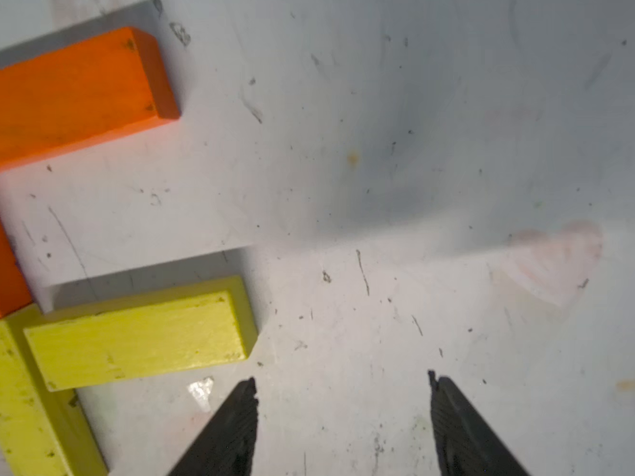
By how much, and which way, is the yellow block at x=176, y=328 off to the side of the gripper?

left by 0.064 metres

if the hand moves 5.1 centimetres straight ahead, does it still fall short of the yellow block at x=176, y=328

no

